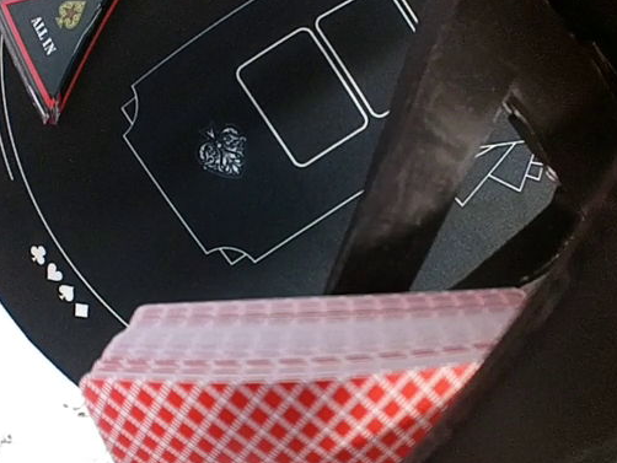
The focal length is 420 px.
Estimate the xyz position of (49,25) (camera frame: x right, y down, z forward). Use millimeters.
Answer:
(-106, -83, 133)

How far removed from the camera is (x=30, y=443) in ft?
0.637

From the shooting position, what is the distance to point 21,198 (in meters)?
0.155

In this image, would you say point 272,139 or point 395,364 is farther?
point 272,139

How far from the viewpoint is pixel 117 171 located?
0.155m

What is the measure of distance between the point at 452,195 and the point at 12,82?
0.593ft

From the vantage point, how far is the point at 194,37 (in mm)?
143

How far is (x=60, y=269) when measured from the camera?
0.164 m

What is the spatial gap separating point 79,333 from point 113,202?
6.8cm

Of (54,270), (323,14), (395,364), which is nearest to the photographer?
(395,364)

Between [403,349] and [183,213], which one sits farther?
[183,213]

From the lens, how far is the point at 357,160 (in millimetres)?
158

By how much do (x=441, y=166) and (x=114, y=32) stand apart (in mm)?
144

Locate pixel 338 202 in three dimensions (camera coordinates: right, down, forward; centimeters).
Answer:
(1.2, -1.2, 16.2)

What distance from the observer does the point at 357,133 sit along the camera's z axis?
15.6 centimetres

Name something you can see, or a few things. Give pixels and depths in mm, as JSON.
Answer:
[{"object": "deck", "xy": [304, 429], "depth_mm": 45}, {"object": "triangular marker", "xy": [57, 28], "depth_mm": 133}]

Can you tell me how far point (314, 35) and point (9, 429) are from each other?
274 mm

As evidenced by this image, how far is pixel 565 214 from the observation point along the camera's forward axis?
0.076 m
